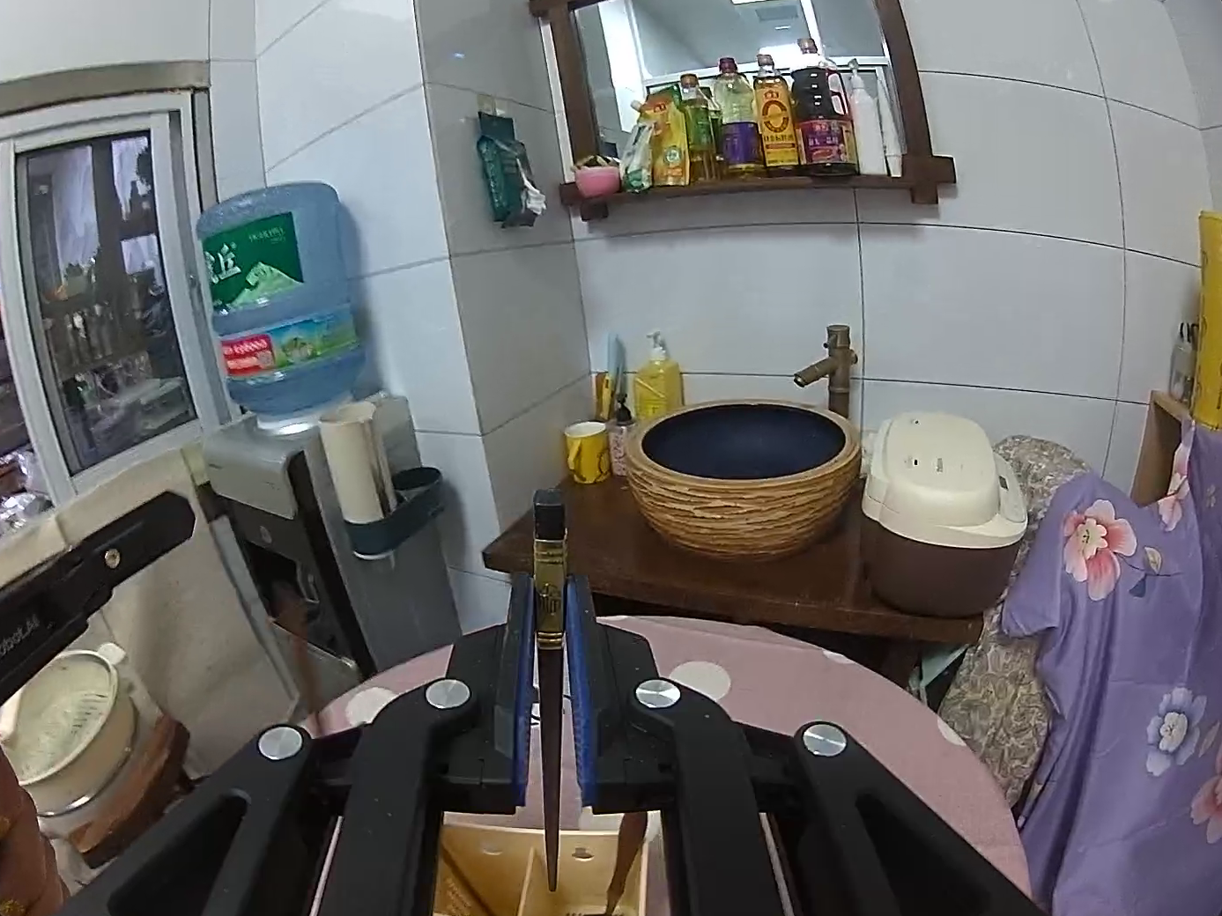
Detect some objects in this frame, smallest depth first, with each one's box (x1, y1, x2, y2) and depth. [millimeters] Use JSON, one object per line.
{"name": "white and brown rice cooker", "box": [862, 412, 1027, 617], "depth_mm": 478}
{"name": "cooking oil bottle", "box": [753, 53, 800, 176], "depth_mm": 746}
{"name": "blue water jug", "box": [196, 182, 366, 417], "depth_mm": 761}
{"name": "cooking oil bottle", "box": [715, 56, 765, 177], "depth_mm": 784}
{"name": "cooking oil bottle", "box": [680, 73, 718, 184], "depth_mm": 833}
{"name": "brown round wash basin", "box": [627, 400, 861, 558], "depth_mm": 963}
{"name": "yellow soap dispenser", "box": [633, 330, 683, 420], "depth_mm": 1057}
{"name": "yellow mug", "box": [564, 421, 611, 484], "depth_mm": 1067}

